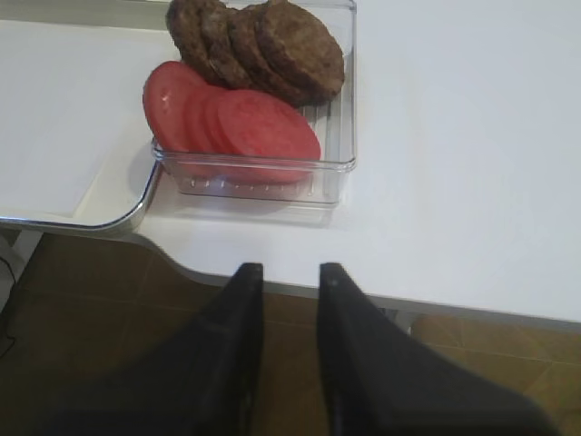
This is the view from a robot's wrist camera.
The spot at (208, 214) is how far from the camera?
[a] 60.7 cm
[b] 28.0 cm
[b]
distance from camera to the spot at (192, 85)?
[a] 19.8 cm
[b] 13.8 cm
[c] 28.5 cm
[c]
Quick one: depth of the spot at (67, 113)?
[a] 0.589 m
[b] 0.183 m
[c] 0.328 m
[c]
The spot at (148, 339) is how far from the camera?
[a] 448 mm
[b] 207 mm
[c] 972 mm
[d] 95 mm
[c]
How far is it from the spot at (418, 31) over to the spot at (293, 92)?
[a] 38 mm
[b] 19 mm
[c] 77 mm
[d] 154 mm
[d]
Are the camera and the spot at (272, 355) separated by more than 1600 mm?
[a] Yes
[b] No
[b]
